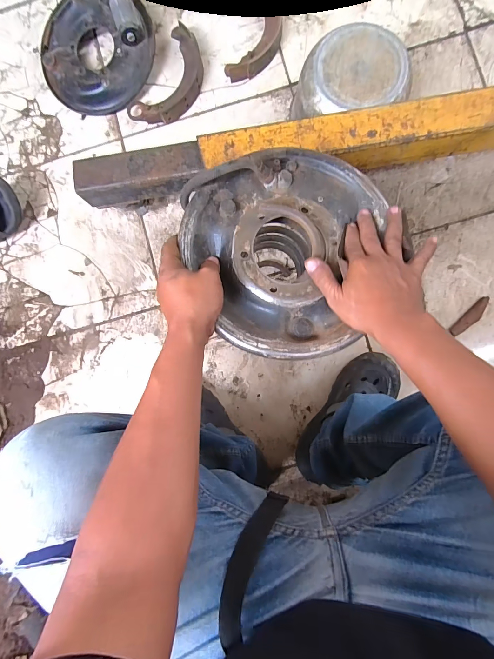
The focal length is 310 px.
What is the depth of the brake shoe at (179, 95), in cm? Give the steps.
Edges: (187, 28), (134, 121)
Real size parallel to the image plane: about 24.3 cm
Apparent size = sqrt((187 - 134)^2 + (121 - 28)^2) = 107 px
Distance = focal length * real size / apparent size = 310 * 24.3 / 107 = 70.4 cm
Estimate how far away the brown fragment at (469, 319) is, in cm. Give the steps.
Edges: (452, 335), (489, 299)
Real size parallel to the image plane: about 11.0 cm
Apparent size = sqrt((489 - 452)^2 + (335 - 299)^2) = 52 px
Distance = focal length * real size / apparent size = 310 * 11.0 / 52 = 65.6 cm
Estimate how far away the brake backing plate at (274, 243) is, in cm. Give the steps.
Edges: (178, 233), (383, 231)
Real size parallel to the image plane: about 25.1 cm
Apparent size = sqrt((383 - 178)^2 + (233 - 231)^2) = 205 px
Distance = focal length * real size / apparent size = 310 * 25.1 / 205 = 38.0 cm
